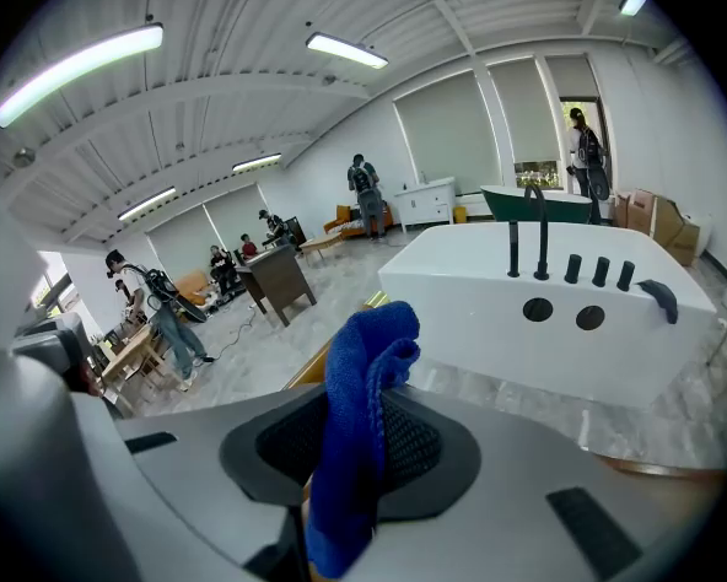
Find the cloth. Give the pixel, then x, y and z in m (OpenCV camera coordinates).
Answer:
[364, 413], at (0.001, 0.065, 0.088)

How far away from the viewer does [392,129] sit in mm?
2789

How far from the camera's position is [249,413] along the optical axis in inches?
2.45

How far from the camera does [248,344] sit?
70.70 inches

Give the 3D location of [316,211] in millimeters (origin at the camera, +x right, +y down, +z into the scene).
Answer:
(-1330, -2262, 4963)

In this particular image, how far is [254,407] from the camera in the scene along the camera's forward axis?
0.067 meters

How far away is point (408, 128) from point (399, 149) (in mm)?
414

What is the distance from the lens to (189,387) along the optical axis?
1392mm

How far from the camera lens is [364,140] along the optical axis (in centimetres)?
317.4

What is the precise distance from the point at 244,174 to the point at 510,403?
624.9 centimetres

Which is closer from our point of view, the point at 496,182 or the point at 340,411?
the point at 340,411

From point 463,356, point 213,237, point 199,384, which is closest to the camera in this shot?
point 463,356

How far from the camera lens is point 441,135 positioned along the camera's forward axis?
8.182ft

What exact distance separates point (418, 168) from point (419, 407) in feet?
12.862

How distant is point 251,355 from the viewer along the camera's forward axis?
1611 mm

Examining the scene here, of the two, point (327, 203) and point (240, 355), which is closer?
point (240, 355)

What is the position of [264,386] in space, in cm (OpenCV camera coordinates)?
(-76.0, 73.8, 123.4)

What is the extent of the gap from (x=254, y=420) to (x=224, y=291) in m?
4.667
